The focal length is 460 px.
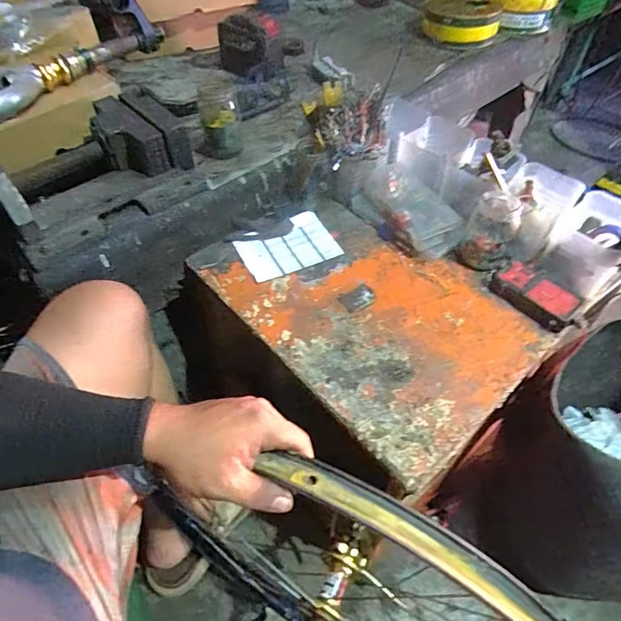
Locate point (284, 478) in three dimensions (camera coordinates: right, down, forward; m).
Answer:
(-0.023, 0.144, 0.407)

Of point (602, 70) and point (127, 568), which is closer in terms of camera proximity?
point (127, 568)

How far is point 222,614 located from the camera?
81.4 centimetres

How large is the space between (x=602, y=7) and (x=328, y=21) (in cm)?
107.1

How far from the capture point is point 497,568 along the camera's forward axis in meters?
0.38

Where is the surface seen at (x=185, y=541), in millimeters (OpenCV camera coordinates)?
(-204, 372, 770)

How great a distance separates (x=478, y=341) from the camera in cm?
59.4

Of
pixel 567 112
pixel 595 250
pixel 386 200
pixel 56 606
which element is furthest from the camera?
pixel 567 112

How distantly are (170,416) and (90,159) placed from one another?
406mm

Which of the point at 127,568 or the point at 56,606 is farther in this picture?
the point at 127,568

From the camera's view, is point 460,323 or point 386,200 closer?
point 460,323

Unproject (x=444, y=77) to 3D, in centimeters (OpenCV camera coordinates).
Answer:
(26.9, -47.0, 89.4)

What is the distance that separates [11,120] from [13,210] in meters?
0.20

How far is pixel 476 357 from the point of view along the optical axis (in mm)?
578

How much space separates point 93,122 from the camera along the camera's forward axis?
0.61 metres

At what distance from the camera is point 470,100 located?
998 millimetres

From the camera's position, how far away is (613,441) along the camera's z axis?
0.72m

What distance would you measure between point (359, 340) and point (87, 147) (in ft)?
1.49

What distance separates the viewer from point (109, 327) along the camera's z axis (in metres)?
0.52

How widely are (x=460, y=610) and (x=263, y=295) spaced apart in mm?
635

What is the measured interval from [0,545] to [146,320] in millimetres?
255

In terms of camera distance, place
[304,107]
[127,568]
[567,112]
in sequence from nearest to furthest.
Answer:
[127,568] < [304,107] < [567,112]

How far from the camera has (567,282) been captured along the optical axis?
62.0 centimetres
